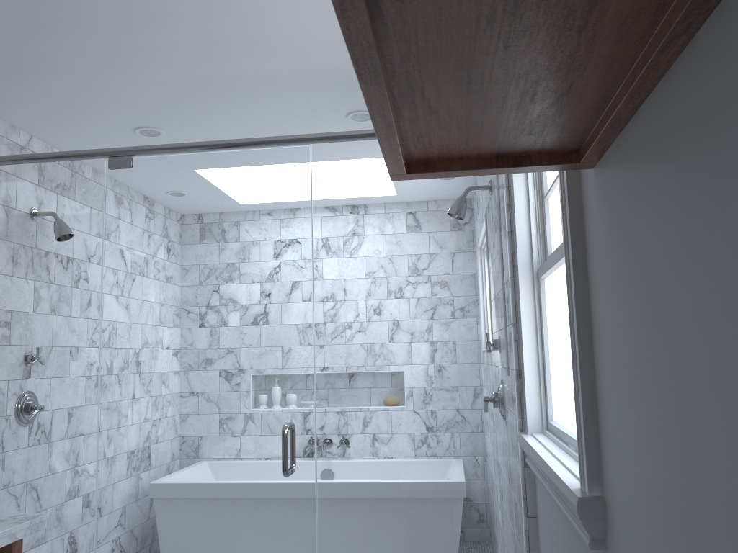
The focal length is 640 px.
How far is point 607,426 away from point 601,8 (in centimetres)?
73

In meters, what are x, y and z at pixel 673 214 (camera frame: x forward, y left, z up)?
(0.74, -0.35, 0.07)

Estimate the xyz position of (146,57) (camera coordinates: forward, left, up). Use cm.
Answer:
(242, 84, 83)

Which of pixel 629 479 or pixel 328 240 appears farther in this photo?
pixel 328 240

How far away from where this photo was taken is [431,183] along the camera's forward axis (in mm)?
7400

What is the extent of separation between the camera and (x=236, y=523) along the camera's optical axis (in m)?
5.04

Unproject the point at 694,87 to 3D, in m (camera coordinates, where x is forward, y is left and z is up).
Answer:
(0.67, -0.34, 0.20)

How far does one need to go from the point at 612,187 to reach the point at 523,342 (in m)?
1.16

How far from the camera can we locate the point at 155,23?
2.19m

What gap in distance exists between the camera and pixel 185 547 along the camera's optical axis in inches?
198

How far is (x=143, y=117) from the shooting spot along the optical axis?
3008mm

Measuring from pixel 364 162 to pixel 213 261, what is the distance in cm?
214

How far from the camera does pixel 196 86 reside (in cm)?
269

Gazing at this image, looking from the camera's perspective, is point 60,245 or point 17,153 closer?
point 17,153

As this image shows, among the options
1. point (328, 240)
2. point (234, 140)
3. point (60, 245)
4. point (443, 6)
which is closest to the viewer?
point (443, 6)

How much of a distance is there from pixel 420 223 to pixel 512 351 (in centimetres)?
283

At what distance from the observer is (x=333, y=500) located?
16.8ft

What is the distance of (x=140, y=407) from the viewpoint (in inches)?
230

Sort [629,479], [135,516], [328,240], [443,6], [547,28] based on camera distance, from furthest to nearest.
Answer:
[328,240]
[135,516]
[629,479]
[547,28]
[443,6]

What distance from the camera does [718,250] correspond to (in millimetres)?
623

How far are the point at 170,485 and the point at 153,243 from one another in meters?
2.78

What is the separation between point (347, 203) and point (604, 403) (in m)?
6.54

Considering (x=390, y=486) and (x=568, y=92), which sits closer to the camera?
(x=568, y=92)
